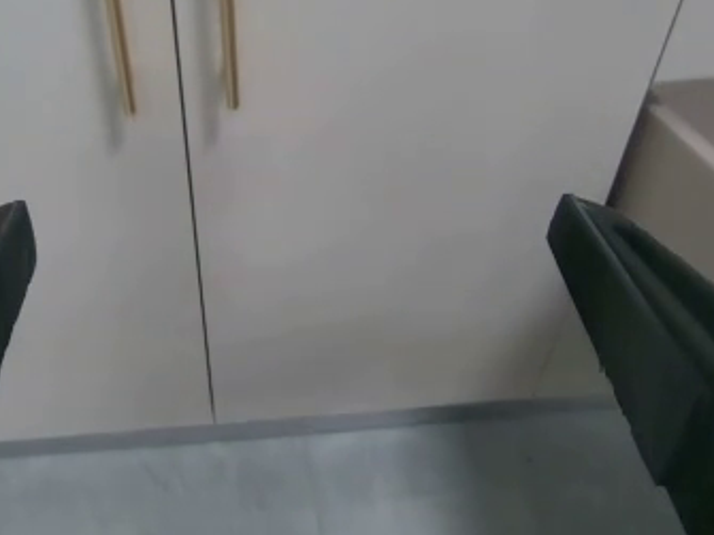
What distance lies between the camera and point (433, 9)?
21.50 inches

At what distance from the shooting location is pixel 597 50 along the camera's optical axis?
1.980ft

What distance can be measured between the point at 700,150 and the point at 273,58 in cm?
35.6

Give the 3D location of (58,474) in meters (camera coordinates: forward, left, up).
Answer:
(0.904, 0.400, -0.278)

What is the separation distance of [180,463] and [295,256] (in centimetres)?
40.8

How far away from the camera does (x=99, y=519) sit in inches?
34.29

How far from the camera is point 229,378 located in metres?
0.80

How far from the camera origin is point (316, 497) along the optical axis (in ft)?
3.05

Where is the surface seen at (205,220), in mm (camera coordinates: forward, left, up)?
(639, 140, 44)

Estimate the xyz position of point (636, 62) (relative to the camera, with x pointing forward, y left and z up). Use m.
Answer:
(0.620, -0.226, 0.169)

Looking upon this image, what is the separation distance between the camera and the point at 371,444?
99.0 cm

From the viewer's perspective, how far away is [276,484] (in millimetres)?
934

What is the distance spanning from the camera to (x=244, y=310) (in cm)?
73.1

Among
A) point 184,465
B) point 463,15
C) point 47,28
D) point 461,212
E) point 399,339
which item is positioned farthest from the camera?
point 184,465

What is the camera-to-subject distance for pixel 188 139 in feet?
1.89

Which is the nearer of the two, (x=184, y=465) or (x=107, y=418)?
(x=107, y=418)

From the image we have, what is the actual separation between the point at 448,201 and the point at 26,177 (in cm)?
38.3

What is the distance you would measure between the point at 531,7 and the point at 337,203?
0.742 feet

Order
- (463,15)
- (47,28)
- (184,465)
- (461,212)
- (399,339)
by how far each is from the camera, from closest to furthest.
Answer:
(47,28) → (463,15) → (461,212) → (399,339) → (184,465)

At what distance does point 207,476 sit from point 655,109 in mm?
674

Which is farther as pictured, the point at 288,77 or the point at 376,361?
the point at 376,361

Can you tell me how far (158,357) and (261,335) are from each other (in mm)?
115

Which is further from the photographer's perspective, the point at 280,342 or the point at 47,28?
the point at 280,342
